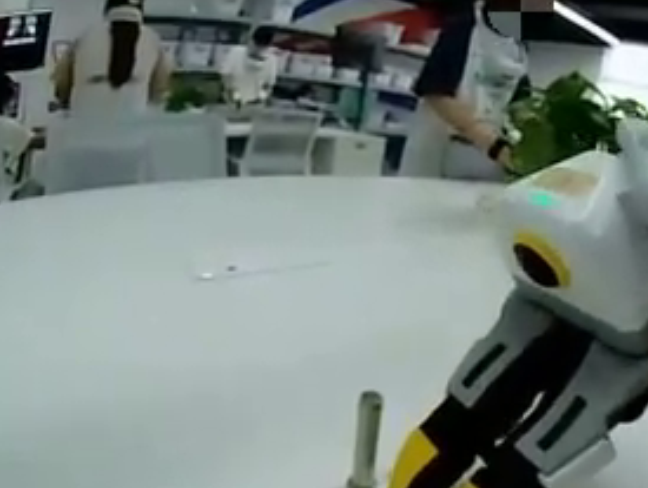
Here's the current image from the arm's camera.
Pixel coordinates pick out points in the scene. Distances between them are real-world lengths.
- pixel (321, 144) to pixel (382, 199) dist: 89.2 inches
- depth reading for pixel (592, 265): 5.9 inches
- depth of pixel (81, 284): 19.5 inches
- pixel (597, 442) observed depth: 6.2 inches
